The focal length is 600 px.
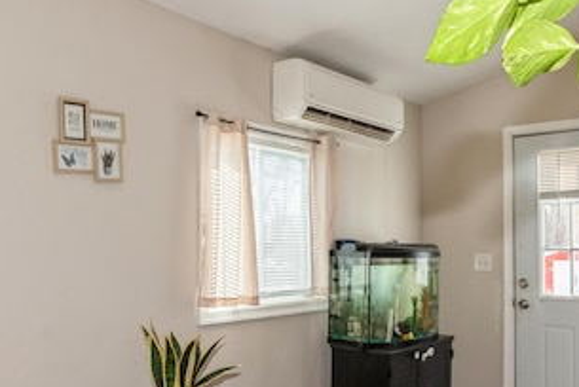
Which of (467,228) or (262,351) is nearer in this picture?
(262,351)

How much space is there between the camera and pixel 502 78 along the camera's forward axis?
4.07m

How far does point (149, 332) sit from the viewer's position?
2490 millimetres

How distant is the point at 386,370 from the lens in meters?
3.04

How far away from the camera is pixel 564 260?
3753mm

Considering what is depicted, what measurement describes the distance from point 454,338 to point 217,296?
2025mm

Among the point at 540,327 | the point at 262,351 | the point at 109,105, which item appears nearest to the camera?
the point at 109,105

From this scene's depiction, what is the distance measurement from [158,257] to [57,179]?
0.55 m

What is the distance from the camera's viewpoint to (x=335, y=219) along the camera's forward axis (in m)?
3.53

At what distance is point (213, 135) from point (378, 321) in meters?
1.35

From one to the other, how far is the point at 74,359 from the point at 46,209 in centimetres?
58

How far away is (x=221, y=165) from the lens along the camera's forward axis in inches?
112

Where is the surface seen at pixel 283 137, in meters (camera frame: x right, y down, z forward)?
(-0.03, -0.29, 3.26)

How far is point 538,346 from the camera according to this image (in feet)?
12.5

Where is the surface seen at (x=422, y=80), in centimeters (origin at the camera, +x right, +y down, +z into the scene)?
(87, -72, 393)

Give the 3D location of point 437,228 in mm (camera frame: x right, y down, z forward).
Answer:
(1070, 260, 4291)

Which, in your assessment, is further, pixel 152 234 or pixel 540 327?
pixel 540 327

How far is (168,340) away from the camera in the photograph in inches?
92.9

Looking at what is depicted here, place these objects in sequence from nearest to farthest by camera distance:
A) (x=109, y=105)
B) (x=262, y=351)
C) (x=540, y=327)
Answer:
(x=109, y=105), (x=262, y=351), (x=540, y=327)

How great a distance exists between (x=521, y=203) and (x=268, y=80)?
1919mm

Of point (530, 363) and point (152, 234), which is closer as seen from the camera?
point (152, 234)

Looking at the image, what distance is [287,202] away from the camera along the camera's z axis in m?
3.32

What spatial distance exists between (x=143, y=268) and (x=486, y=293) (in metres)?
2.47
